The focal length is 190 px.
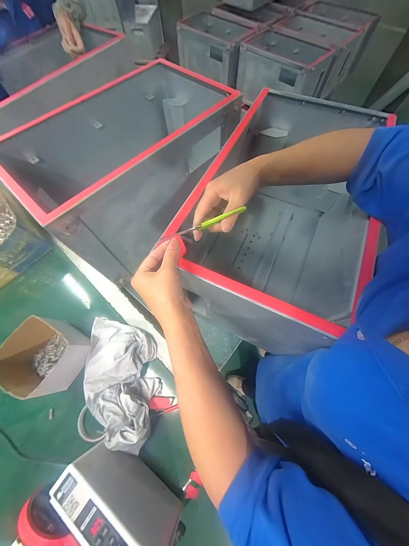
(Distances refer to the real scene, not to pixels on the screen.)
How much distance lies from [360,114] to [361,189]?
1.011 feet

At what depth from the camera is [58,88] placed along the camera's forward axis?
1.814 ft

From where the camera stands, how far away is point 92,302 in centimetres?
57.6

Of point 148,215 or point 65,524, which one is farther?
point 148,215

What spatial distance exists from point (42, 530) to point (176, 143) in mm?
701

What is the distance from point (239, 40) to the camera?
4.358 ft

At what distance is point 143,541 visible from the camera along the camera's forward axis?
29.8cm

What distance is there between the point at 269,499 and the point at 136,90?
859 mm

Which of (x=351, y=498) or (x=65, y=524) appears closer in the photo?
(x=351, y=498)

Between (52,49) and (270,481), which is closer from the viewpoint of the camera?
(270,481)

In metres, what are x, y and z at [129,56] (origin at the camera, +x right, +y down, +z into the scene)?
(-0.252, -0.725, 0.655)

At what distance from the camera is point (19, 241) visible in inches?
22.62

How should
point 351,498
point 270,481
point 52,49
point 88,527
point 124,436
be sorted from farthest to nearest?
point 52,49 → point 124,436 → point 88,527 → point 270,481 → point 351,498

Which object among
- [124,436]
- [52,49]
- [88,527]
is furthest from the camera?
[52,49]

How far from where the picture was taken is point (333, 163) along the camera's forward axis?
11.21 inches

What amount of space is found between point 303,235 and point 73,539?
0.855 meters

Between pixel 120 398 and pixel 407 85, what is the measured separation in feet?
9.955

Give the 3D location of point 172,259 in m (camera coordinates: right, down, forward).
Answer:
(-0.040, -0.017, 0.242)

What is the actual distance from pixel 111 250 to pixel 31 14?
0.875 m

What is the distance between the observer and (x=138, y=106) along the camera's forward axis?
0.586 meters

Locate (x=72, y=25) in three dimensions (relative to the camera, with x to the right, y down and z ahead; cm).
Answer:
(-40.8, -76.2, 60.2)

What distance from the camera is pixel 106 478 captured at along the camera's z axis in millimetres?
347

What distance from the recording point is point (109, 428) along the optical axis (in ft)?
1.338
